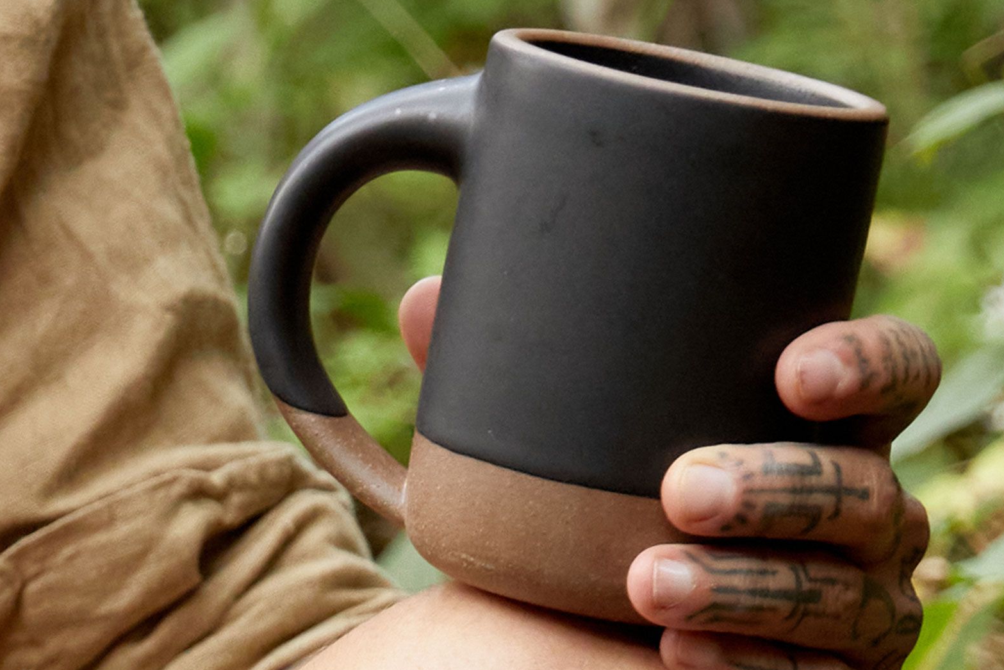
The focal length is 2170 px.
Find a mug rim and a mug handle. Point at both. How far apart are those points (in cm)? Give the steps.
Mug rim: pixel (698, 59), depth ≈ 48.7 cm
Mug handle: pixel (296, 247), depth ≈ 48.9 cm
Gap in the image plane ≈ 10.0 cm
Depth gap = 48.9 - 48.7 = 0.2 cm
Straight-line distance = √(gap in the image plane² + depth gap²) = √(10.0² + 0.2²) = 10.0 cm
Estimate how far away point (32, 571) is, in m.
0.582
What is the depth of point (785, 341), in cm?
45.7
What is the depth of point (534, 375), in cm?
45.0
